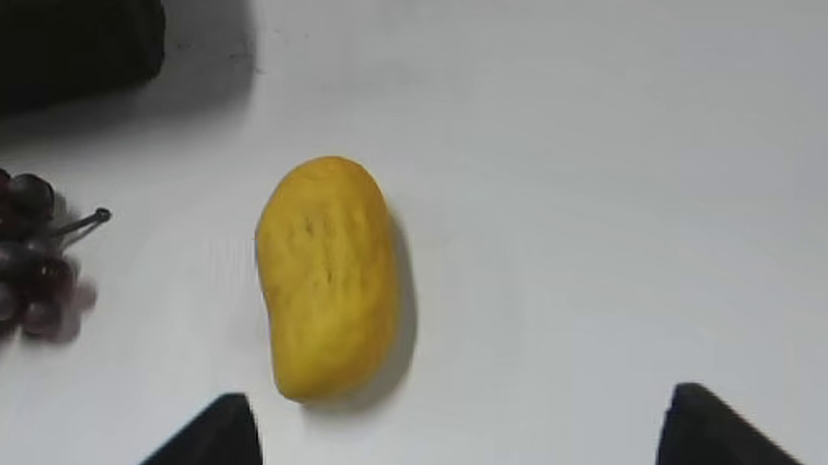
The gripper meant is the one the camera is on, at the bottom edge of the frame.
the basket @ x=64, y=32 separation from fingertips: 35.2 cm
